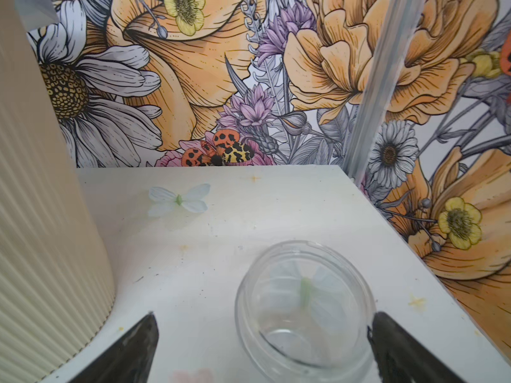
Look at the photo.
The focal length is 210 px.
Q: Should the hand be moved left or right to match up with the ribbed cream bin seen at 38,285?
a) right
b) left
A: b) left
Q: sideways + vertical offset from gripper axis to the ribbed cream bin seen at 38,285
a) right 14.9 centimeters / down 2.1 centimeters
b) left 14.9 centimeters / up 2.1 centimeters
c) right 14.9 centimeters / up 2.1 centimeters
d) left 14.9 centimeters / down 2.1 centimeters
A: d) left 14.9 centimeters / down 2.1 centimeters
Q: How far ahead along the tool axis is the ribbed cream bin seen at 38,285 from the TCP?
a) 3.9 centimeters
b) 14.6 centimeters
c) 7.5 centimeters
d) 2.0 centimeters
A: a) 3.9 centimeters
